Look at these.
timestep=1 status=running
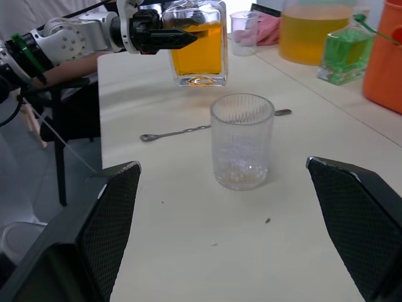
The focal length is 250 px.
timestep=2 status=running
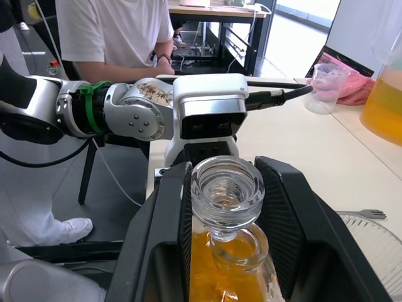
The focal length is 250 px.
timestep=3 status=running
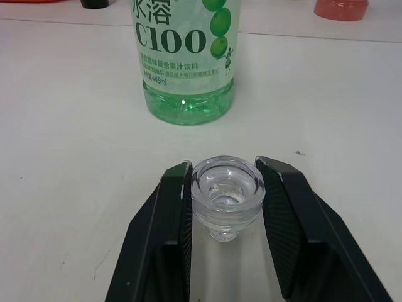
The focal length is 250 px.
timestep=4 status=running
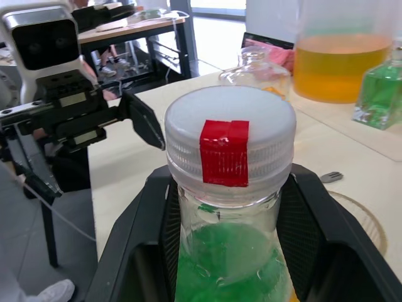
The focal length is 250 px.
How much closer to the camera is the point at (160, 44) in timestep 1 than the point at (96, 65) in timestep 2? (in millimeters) 440
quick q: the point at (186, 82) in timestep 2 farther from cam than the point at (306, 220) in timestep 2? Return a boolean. true
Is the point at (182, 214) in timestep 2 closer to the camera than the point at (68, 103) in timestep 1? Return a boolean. true
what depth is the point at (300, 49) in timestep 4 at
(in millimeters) 487
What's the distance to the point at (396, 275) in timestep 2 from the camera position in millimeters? 181
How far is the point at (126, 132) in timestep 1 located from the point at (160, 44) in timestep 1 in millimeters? 147
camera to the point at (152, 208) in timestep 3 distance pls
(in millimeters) 70
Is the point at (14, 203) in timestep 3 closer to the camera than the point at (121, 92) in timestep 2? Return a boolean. true
